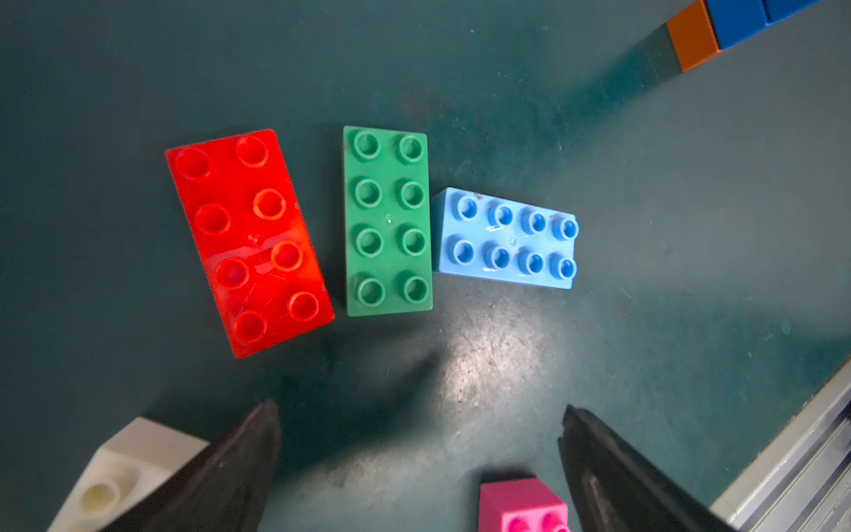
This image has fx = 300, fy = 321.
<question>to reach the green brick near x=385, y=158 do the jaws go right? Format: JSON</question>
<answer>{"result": false}</answer>
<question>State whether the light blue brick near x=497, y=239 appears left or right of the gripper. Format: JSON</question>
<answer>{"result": "right"}</answer>
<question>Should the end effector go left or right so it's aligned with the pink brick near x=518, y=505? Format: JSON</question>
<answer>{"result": "right"}</answer>
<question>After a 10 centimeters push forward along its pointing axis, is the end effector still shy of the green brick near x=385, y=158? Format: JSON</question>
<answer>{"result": false}</answer>
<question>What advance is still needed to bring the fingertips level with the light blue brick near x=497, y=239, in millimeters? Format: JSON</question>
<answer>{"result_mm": 48}</answer>
